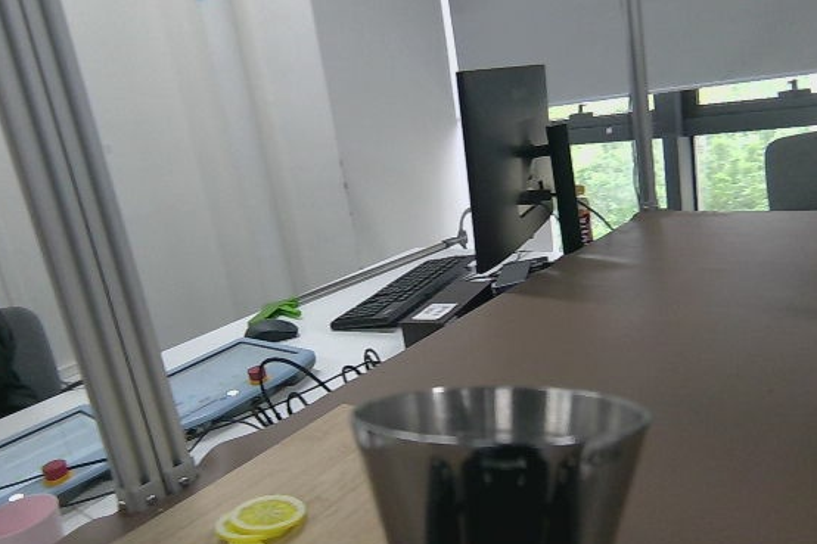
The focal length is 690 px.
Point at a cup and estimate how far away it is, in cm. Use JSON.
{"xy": [499, 484], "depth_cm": 14.6}
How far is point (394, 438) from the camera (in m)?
0.150
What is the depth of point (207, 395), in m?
1.043
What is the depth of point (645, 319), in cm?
89.1
